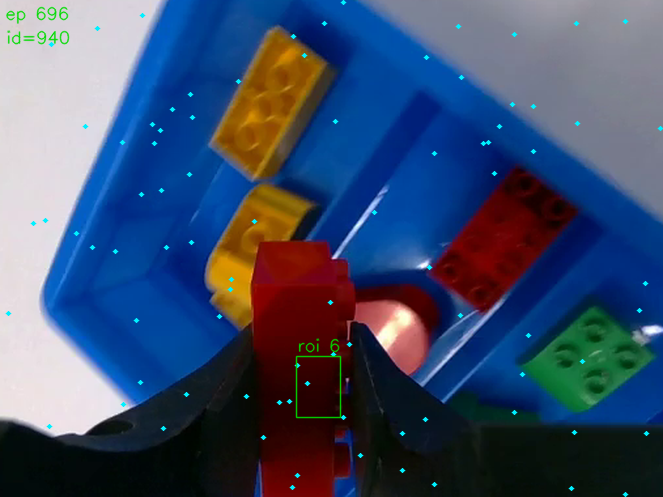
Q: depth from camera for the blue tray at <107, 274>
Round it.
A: 26 centimetres.
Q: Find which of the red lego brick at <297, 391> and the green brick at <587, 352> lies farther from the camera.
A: The green brick.
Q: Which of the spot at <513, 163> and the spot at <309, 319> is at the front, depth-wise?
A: The spot at <309, 319>.
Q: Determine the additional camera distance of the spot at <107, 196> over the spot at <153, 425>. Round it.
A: 15 centimetres.
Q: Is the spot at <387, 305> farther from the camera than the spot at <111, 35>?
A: No.
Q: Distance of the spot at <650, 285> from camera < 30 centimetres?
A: Yes.
